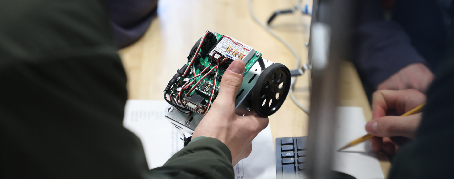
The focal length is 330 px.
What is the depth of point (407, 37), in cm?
34.3
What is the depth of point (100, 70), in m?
0.234
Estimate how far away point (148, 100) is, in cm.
61.1
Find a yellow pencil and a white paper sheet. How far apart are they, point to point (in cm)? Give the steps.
Yellow pencil: at (370, 136), depth ≈ 42.1 cm
White paper sheet: at (152, 130), depth ≈ 56.2 cm
Gap across the image ≈ 30.8 cm
Depth gap = 56.2 − 42.1 = 14.1 cm
Straight-line distance = √(gap across the image² + depth gap²) = √(30.8² + 14.1²) = 33.9 cm
